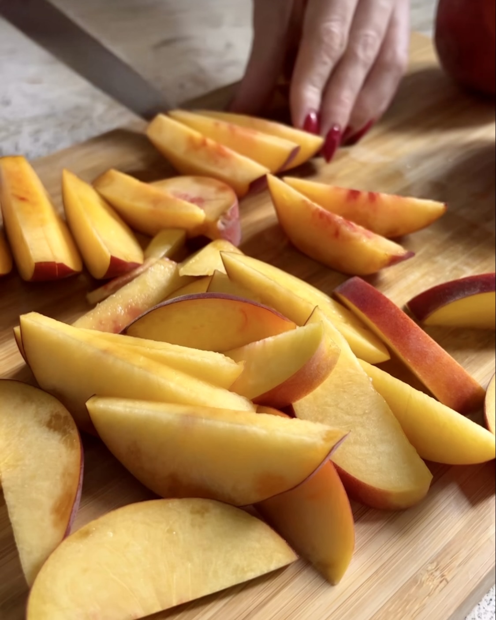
Which one is less deep in the scene, the juicy peach wedge @ (331, 235) or the peach slice @ (210, 448)?
[A] the peach slice
[B] the juicy peach wedge

A

Is the distance from the camera to the spot at (390, 147) greater than the distance to the spot at (54, 285)?
[A] No
[B] Yes

B

How far back from the lens is the spot at (447, 14)?
[A] 84.9 centimeters
[B] 174.5 centimeters
[C] 41.3 centimeters

C

From where this photo was taken, how far away is the spot at (447, 244)?
[A] 64.2 centimeters
[B] 34.7 centimeters
[C] 18.7 centimeters

B

How much distance lies between the juicy peach wedge @ (331, 235) and the peach slice @ (210, 448), point to point?
[A] 5.2 centimeters
[B] 21.7 centimeters
[C] 2.5 centimeters
[D] 10.6 centimeters

D

